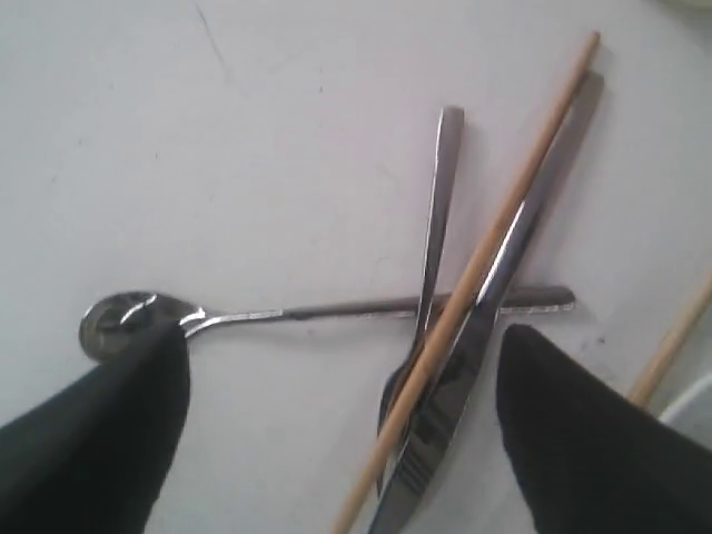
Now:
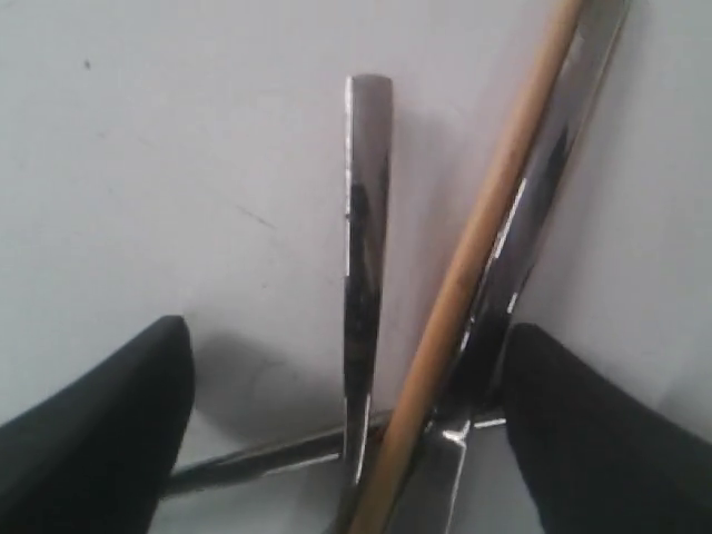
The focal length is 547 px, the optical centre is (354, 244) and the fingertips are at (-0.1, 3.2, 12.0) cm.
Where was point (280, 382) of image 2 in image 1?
[388, 268]
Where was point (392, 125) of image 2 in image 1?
[461, 133]
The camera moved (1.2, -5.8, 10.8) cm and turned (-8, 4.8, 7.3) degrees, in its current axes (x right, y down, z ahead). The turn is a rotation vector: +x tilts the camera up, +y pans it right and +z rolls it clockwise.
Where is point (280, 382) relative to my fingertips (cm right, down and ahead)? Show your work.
Same point in image 1: (388, 268)
Lens distortion: small
Without the rotation = (388, 268) rotated by (8, -4.8, -7.3) degrees = (340, 190)
Shift in y = 190 - 382 = -192 px
Pixels from centre = 190 - 244 = -54 px
Depth = (focal length × move down - pixels from centre × move ahead) / shift = (547 × (-5.8) - (-54) × 10.8) / (-192) = (-3172.6 - (-583.2)) / (-192) = -2589.4 / (-192) = 13.5 cm
Right of the camera = (x - centre x) × depth / focal length = (280 - 354) × 13.5 / 547 = -1.8 cm
Down from the camera = (y - centre y) × depth / focal length = (382 - 244) × 13.5 / 547 = 3.4 cm
Offset = (right, down, depth) - fingertips = (-1.8, 3.4, 13.5) - (-0.1, 3.2, 12.0) = (-1.7, 0.2, 1.5) cm
Between the fingers? maybe
